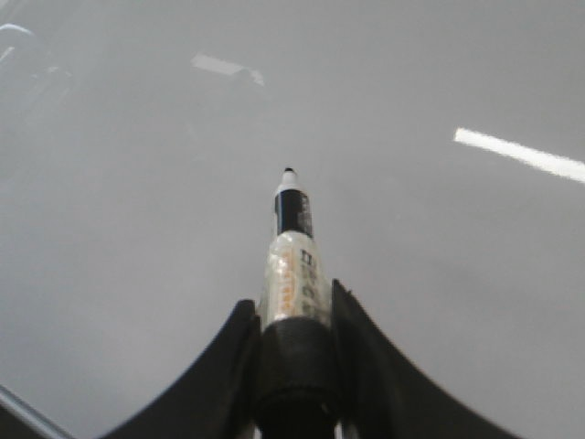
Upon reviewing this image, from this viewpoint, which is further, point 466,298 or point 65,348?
point 65,348

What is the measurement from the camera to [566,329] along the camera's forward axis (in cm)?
25.4

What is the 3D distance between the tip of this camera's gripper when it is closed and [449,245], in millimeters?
184

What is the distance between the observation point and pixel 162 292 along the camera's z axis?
1.157 ft

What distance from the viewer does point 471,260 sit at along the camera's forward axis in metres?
0.271

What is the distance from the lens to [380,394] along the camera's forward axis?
0.072m

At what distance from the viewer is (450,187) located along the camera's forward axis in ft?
0.895

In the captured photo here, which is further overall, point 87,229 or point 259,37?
point 87,229

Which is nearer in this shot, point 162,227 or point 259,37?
point 259,37

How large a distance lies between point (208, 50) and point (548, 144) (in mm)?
228

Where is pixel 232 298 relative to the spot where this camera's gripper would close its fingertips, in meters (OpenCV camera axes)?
(-0.045, 0.034, 0.214)

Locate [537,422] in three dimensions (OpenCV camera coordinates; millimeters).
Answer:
(143, 124, 262)

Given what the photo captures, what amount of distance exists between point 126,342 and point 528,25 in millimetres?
358

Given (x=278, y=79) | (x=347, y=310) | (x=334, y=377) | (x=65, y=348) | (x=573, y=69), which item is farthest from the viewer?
(x=65, y=348)

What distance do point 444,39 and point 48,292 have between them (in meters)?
0.371

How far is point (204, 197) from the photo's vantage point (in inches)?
13.14

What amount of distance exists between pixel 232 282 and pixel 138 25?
20.7cm

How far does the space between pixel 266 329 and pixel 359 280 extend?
0.209 meters

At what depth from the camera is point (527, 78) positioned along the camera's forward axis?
10.02 inches

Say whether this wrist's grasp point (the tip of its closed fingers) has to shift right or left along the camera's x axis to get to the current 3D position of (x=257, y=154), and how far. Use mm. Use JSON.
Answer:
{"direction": "left", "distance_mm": 26}

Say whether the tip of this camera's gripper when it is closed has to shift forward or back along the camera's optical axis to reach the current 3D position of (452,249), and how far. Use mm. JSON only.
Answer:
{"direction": "forward", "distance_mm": 158}

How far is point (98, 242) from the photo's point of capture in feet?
1.224

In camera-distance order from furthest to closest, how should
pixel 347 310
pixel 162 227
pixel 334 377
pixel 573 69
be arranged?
pixel 162 227 > pixel 573 69 > pixel 347 310 > pixel 334 377

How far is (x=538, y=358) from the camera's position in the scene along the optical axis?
26.0cm

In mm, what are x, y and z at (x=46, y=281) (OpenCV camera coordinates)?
(-213, 63, 397)

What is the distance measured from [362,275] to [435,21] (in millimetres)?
162

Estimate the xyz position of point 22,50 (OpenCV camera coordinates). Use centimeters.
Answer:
(-22.9, -13.6, 39.0)
